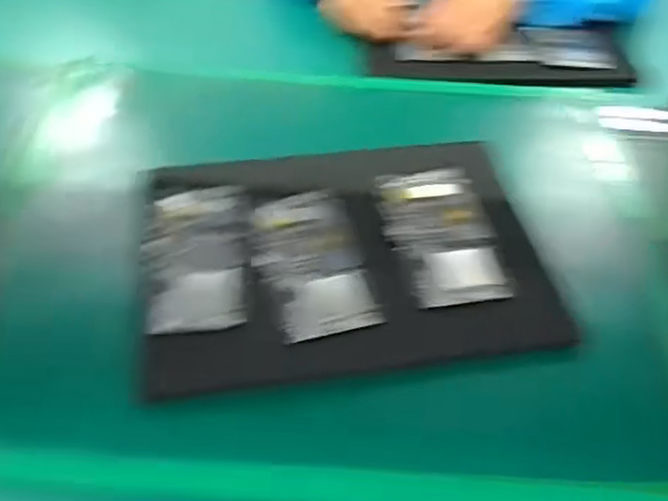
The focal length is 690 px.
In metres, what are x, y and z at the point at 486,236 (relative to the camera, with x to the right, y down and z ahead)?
(0.132, -0.012, 0.595)

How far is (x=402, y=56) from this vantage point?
0.829 m

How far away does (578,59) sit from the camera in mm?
823

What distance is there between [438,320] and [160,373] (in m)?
0.227

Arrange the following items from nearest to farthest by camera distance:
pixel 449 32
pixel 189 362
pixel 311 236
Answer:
pixel 189 362 < pixel 311 236 < pixel 449 32

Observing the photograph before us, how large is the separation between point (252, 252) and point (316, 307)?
8.2cm

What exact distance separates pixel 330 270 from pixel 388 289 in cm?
5.1

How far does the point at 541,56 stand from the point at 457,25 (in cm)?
11.1

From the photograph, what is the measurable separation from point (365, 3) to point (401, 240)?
36.3 centimetres

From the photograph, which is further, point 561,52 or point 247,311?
point 561,52

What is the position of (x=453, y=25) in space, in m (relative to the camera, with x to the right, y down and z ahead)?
(0.138, -0.261, 0.799)

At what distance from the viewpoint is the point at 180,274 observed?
0.565 m

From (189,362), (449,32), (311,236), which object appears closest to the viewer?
(189,362)

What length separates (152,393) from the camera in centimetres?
53.7

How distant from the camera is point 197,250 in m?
0.580

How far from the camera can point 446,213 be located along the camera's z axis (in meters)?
0.611

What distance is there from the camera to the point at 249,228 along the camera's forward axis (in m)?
0.601

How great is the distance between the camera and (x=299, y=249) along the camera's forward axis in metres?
0.589

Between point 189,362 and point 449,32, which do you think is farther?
point 449,32

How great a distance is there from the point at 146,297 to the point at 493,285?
0.284 m

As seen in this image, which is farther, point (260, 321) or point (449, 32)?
point (449, 32)

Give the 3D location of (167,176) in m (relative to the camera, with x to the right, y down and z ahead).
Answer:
(-0.156, -0.070, 0.648)

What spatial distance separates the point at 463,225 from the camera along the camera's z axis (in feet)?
1.976
